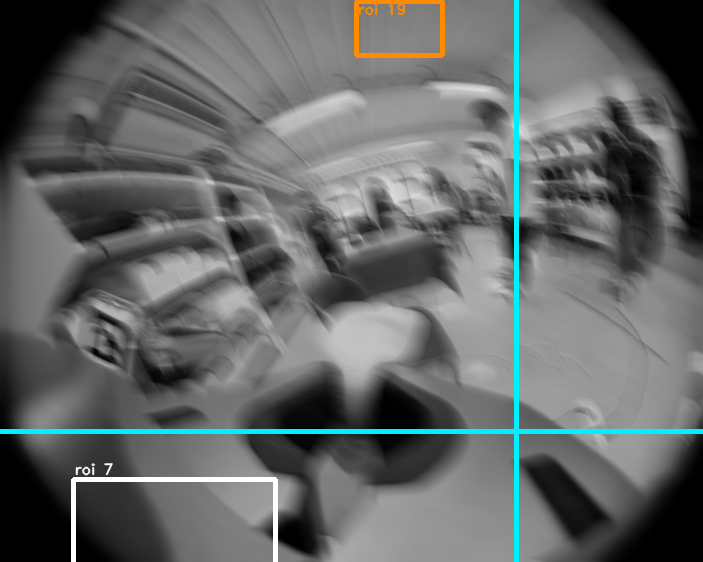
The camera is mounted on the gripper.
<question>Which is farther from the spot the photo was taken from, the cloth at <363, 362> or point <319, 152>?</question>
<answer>Point <319, 152>.</answer>
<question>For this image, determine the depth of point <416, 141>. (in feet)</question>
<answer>12.1 feet.</answer>
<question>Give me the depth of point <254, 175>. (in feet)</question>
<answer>8.4 feet.</answer>
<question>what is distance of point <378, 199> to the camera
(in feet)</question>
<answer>10.5 feet.</answer>
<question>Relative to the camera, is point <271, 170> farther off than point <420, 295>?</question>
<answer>Yes.</answer>
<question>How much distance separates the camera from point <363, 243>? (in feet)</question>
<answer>4.0 feet.</answer>
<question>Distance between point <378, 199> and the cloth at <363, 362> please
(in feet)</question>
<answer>11.8 feet.</answer>
